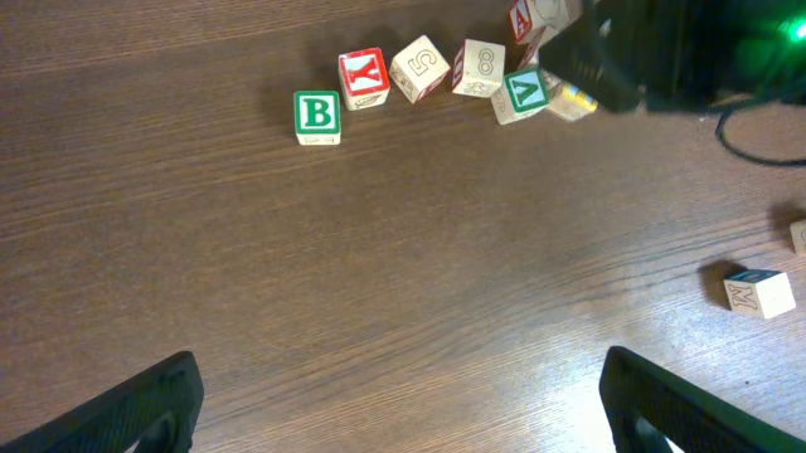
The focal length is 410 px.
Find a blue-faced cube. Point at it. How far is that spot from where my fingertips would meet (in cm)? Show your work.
Where the fingertips would meet: at (400, 371), depth ≈ 9.5 cm
Blue-faced cube: at (760, 290), depth ≈ 32.3 cm
Ahead = object depth − fingertip depth = 32.3 − 9.5 = 22.8 cm
Right of the fingertips ≈ 28.5 cm
Down from the fingertips ≈ 1.6 cm
Total distance = √(ahead² + right² + down²) = √(22.8² + 28.5² + 1.6²) = 36.5 cm
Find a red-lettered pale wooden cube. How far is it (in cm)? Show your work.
Pixel: (362, 68)
Opposite edges: (358, 50), (369, 106)
Size in the image = √((369 − 358)² + (106 − 50)²) = 57 px
Actual size ≈ 3.8 cm
Depth = focal length × actual size / size in the image = 410 × 3.8 / 57 = 27.3 cm
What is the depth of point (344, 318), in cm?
30.4
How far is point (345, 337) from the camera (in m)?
0.303
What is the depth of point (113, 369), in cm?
27.8
